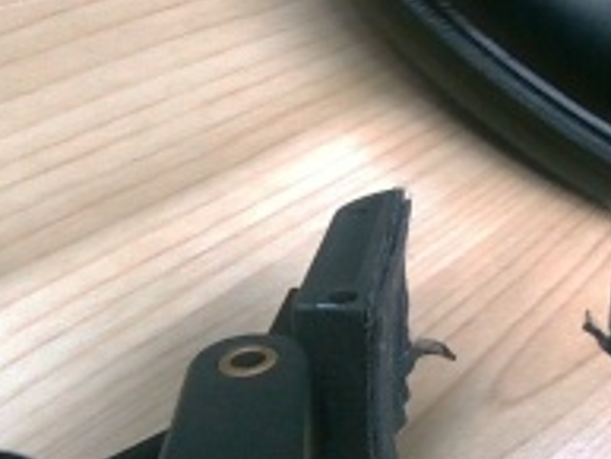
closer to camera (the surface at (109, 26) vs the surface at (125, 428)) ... the surface at (125, 428)
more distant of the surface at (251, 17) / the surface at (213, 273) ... the surface at (251, 17)
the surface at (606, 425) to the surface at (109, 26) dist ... 14.3 cm
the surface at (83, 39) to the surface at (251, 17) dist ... 3.9 cm
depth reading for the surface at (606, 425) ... 13.3 cm
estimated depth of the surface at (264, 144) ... 16.0 cm
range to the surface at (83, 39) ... 16.9 cm
